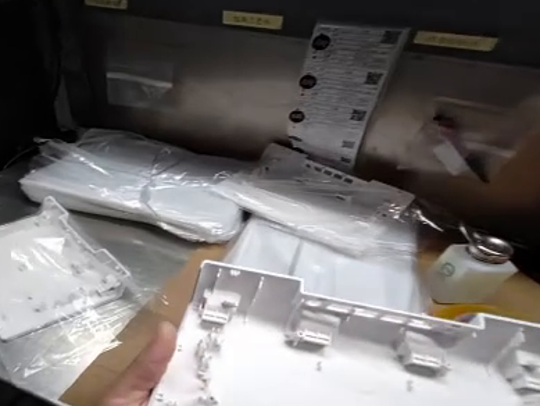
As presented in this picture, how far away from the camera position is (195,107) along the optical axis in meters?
0.72

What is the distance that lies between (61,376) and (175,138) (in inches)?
19.06

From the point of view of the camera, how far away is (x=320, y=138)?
601mm

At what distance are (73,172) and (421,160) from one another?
0.47m

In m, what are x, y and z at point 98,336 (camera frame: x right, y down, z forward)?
(-0.173, 0.178, 0.399)

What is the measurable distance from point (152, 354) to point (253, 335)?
0.07m

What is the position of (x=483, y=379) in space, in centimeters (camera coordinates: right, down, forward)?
(12.5, 14.0, 27.4)

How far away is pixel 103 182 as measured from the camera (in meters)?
0.58

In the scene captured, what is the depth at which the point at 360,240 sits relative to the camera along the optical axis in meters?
0.56

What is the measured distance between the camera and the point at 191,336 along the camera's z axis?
0.25m

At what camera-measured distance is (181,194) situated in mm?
580

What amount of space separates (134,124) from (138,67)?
10.5 centimetres

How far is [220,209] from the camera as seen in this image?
56.7 cm

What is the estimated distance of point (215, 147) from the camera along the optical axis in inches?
27.31

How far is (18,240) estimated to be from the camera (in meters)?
0.51

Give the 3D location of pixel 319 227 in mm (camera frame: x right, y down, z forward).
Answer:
(56, 41, 560)
